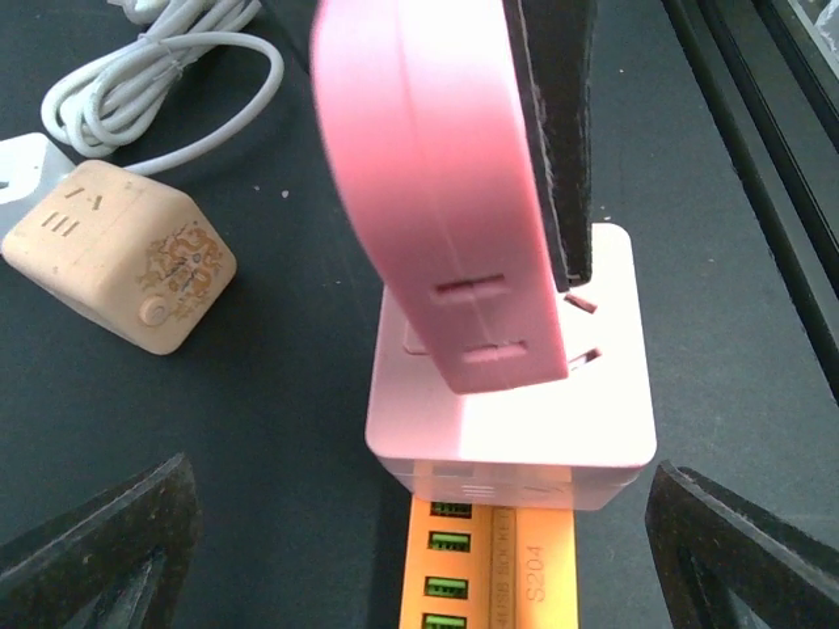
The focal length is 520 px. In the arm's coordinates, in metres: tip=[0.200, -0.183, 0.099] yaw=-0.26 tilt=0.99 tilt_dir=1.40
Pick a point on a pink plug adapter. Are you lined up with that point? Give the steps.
Pink plug adapter: at (433, 197)
Spot straight below the gripper: (456, 542)
Gap right in the picture ≈ 0.011 m, after correcting for the viewing angle (in raw pixels, the point is left of the landing spot)
Gap up in the picture ≈ 0.011 m
Picture right, in the arm's axes = (cos(yaw), sin(yaw)) = (cos(-0.26), sin(-0.26)) = (0.966, -0.257)
Picture up, in the arm's axes = (-sin(yaw), cos(yaw)) = (0.257, 0.966)
Move = gap right * picture right + gap up * picture up = 0.011 * (0.966, -0.257) + 0.011 * (0.257, 0.966) = (0.013, 0.008) m
New position = tip + move = (0.200, -0.183) + (0.013, 0.008) = (0.213, -0.175) m
Distance to move = sqrt(0.013^2 + 0.008^2) = 0.015 m
Lined up (within 0.02 m)? 0.015 < 0.02, so yes
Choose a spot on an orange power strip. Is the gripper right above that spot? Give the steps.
Orange power strip: at (492, 564)
Spot straight below the gripper: (456, 542)
Gap right in the picture ≈ 0.010 m
Gap up in the picture ≈ -0.007 m
Picture right, in the arm's axes = (cos(yaw), sin(yaw)) = (cos(-0.26), sin(-0.26)) = (0.966, -0.257)
Picture up, in the arm's axes = (-sin(yaw), cos(yaw)) = (0.257, 0.966)
Move = gap right * picture right + gap up * picture up = 0.010 * (0.966, -0.257) + (-0.007) * (0.257, 0.966) = (0.008, -0.009) m
New position = tip + move = (0.200, -0.183) + (0.008, -0.009) = (0.208, -0.192) m
Distance to move = sqrt(0.008^2 + (-0.009)^2) = 0.012 m
Lined up (within 0.02 m)? 0.012 < 0.02, so yes
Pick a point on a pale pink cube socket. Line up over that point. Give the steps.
Pale pink cube socket: at (525, 421)
Spot straight below the gripper: (456, 542)
Gap right in the picture ≈ 0.020 m
Gap up in the picture ≈ 0.015 m
Picture right, in the arm's axes = (cos(yaw), sin(yaw)) = (cos(-0.26), sin(-0.26)) = (0.966, -0.257)
Picture up, in the arm's axes = (-sin(yaw), cos(yaw)) = (0.257, 0.966)
Move = gap right * picture right + gap up * picture up = 0.020 * (0.966, -0.257) + 0.015 * (0.257, 0.966) = (0.023, 0.009) m
New position = tip + move = (0.200, -0.183) + (0.023, 0.009) = (0.223, -0.174) m
Distance to move = sqrt(0.023^2 + 0.009^2) = 0.025 m
Lined up to begin with (within 0.02 m)? 0.025 >= 0.02, so no
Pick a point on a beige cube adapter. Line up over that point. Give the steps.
Beige cube adapter: at (125, 256)
Spot straight below the gripper: (456, 542)
Gap right in the picture ≈ -0.118 m
Gap up in the picture ≈ 0.095 m
Picture right, in the arm's axes = (cos(yaw), sin(yaw)) = (cos(-0.26), sin(-0.26)) = (0.966, -0.257)
Picture up, in the arm's axes = (-sin(yaw), cos(yaw)) = (0.257, 0.966)
Move = gap right * picture right + gap up * picture up = -0.118 * (0.966, -0.257) + 0.095 * (0.257, 0.966) = (-0.090, 0.122) m
New position = tip + move = (0.200, -0.183) + (-0.090, 0.122) = (0.110, -0.061) m
Distance to move = sqrt((-0.090)^2 + 0.122^2) = 0.152 m
Lined up to begin with (within 0.02 m)? 0.152 >= 0.02, so no
